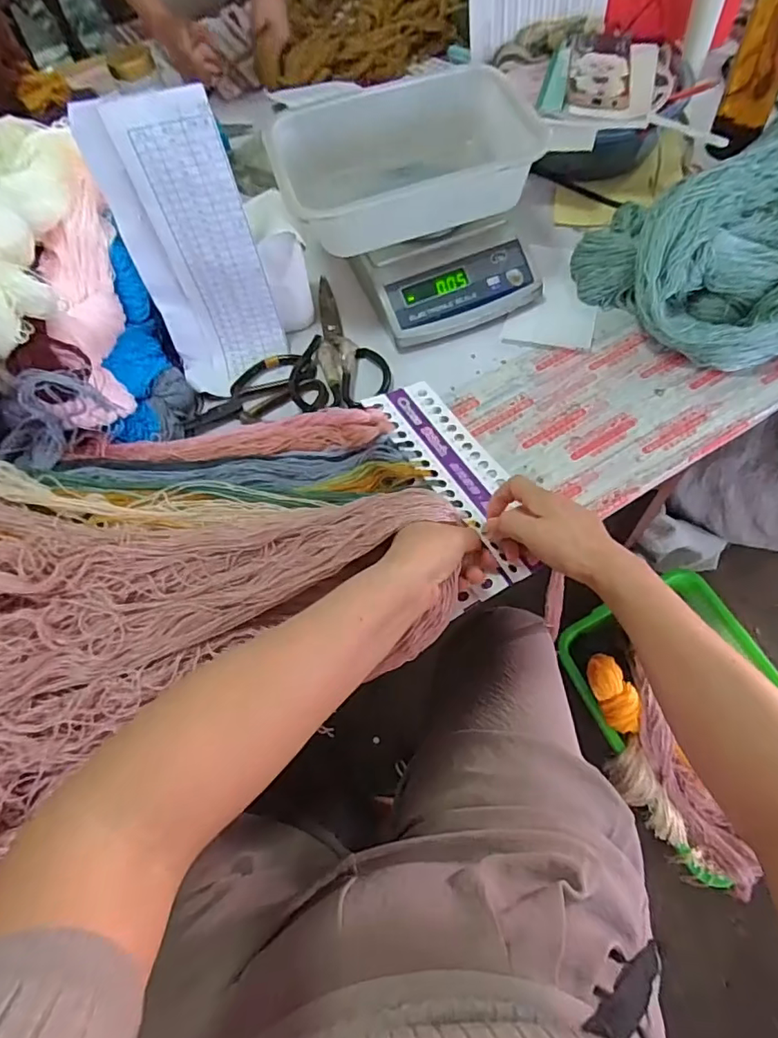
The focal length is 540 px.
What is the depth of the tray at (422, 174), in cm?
61.3
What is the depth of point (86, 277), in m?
0.487
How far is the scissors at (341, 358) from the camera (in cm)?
62.9
